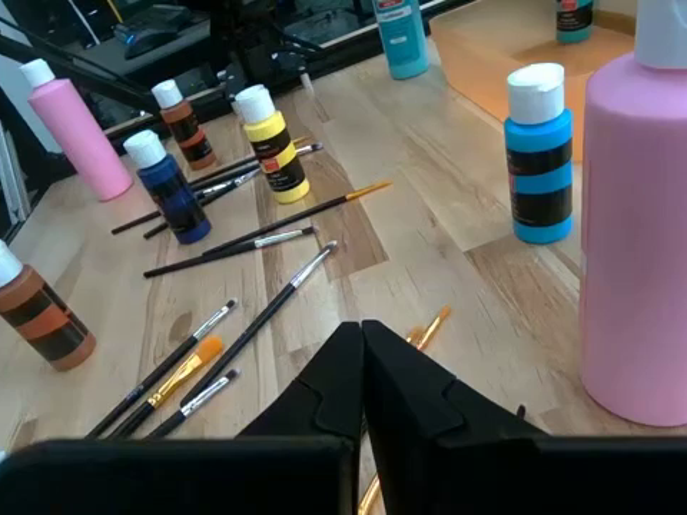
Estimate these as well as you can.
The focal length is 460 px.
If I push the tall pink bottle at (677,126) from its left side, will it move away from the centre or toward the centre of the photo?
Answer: away from the centre
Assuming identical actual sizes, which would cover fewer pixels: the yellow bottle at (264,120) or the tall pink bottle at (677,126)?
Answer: the yellow bottle
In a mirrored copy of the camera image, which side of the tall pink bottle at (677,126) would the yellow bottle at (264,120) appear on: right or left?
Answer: right
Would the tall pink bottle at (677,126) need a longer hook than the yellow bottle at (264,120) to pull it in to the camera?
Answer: no
